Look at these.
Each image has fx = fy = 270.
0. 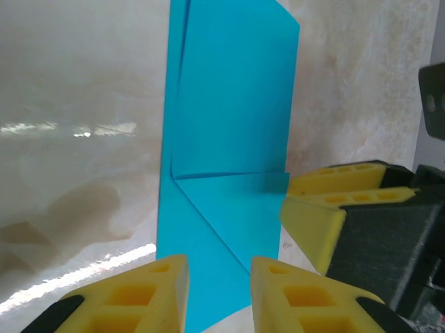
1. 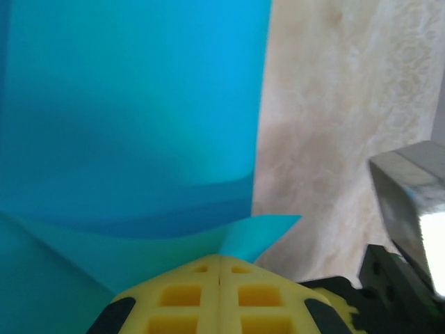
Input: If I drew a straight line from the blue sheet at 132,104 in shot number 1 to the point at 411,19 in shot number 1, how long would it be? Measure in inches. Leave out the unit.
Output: 11.5
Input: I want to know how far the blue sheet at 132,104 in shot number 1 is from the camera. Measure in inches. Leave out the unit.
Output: 3.1
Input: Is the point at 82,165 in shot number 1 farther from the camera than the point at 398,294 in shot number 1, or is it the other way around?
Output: point at 398,294 in shot number 1
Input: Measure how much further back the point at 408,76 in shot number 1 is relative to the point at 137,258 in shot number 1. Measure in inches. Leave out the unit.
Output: 7.9
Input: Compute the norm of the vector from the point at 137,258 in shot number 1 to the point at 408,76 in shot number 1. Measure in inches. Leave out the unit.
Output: 12.6
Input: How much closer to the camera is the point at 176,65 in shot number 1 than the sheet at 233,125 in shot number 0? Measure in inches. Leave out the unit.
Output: 2.6
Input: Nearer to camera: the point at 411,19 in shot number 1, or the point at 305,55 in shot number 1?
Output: point at 305,55 in shot number 1
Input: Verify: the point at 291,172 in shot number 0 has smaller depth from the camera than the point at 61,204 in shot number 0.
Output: no
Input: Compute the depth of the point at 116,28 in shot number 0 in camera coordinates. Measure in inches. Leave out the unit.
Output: 3.9
